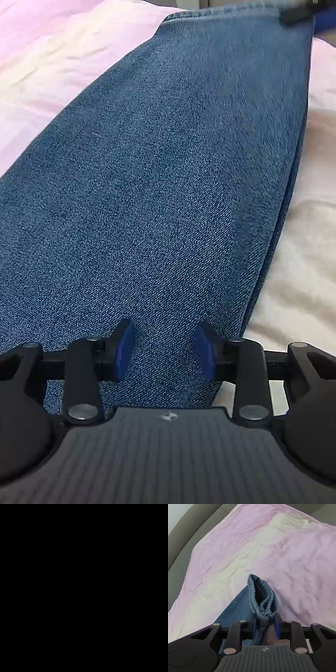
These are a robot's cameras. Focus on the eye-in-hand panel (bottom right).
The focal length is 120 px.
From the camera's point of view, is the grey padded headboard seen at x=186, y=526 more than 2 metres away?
Nope
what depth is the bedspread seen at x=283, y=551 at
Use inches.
12.5 inches
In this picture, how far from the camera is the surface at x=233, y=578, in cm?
44.7 centimetres
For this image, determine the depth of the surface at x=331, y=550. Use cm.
21.2 centimetres
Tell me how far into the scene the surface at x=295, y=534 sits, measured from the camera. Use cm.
32.6 centimetres
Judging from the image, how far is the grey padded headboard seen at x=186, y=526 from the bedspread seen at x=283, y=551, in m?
1.008 metres
